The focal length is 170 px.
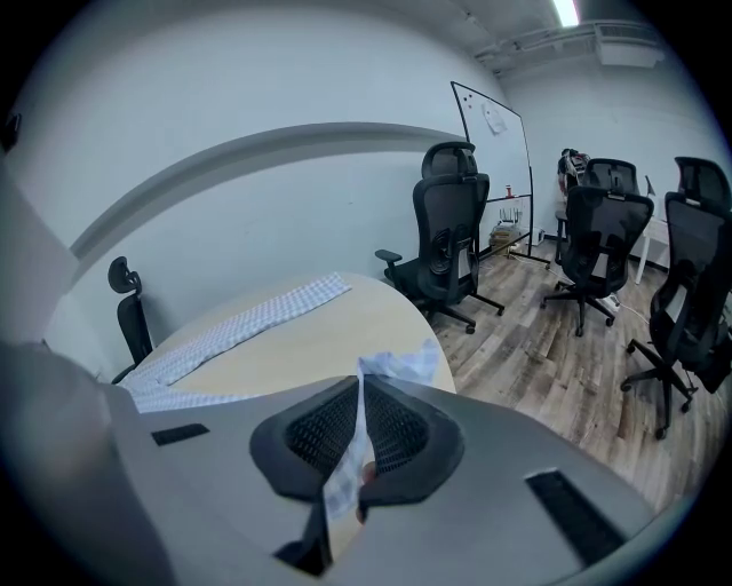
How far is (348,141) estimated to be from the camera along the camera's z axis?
0.977 m

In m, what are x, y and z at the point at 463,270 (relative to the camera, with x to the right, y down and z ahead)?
(0.558, -0.105, 0.875)

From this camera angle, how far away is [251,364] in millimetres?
272

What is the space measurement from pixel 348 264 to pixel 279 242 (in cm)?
49.4

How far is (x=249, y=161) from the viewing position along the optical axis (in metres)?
0.758

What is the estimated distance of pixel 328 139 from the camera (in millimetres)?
917

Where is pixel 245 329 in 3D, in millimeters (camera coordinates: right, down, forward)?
(-303, 102, 391)

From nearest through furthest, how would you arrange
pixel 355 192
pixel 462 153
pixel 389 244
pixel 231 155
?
pixel 462 153 < pixel 231 155 < pixel 355 192 < pixel 389 244

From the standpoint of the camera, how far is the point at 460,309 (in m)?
1.345

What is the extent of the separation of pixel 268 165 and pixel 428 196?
91.2 centimetres

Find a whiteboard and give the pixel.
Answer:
[492, 125]

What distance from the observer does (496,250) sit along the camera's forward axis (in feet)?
6.482

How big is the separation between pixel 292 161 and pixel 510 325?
185.2 cm

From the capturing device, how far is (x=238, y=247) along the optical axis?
2.859 feet

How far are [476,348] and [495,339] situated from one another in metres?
0.173

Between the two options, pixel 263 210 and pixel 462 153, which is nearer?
pixel 462 153

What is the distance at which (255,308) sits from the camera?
49.7cm

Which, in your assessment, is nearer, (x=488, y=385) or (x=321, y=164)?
(x=488, y=385)
